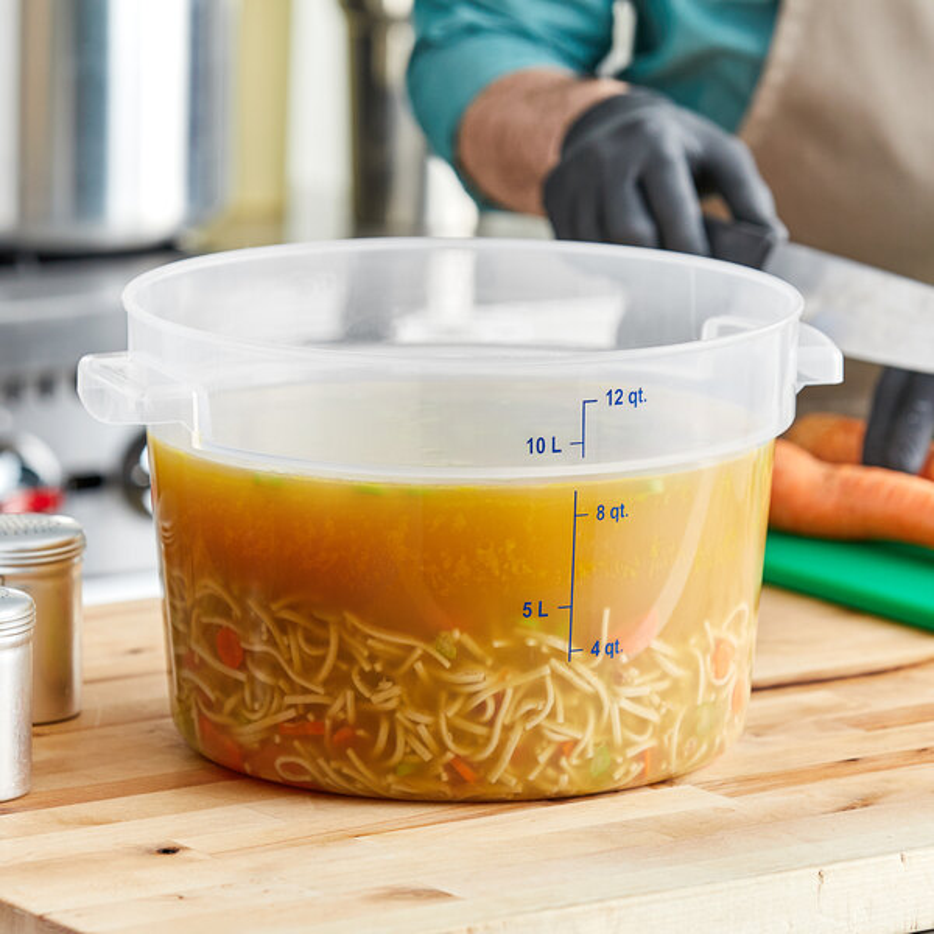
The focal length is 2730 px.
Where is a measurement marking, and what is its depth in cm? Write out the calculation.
Position in the image: (573, 576)
Opposite edges: (568, 660), (576, 491)
Size in the image = √((576 − 568)² + (660 − 491)²) = 169 px
True size ≈ 7.4 cm
Distance = focal length × true size / size in the image = 2730 × 7.4 / 169 = 119.5 cm
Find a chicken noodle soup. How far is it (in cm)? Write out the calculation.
Position in the image: (461, 626)
Opposite edges: (167, 621), (751, 626)
Size in the image = √((751 − 167)² + (626 − 621)²) = 584 px
True size ≈ 25.6 cm
Distance = focal length × true size / size in the image = 2730 × 25.6 / 584 = 119.7 cm
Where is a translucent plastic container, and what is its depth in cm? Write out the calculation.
Position in the image: (459, 508)
Opposite edges: (154, 502), (765, 514)
Size in the image = √((765 − 154)² + (514 − 502)²) = 611 px
True size ≈ 27.0 cm
Distance = focal length × true size / size in the image = 2730 × 27.0 / 611 = 120.6 cm
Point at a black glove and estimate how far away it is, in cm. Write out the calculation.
Position in the image: (649, 176)
Opposite edges: (550, 173), (765, 182)
Size in the image = √((765 − 550)² + (182 − 173)²) = 215 px
True size ≈ 13.5 cm
Distance = focal length × true size / size in the image = 2730 × 13.5 / 215 = 171.4 cm
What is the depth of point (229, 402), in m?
1.256
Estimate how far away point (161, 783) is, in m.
1.247
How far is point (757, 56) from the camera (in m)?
1.932
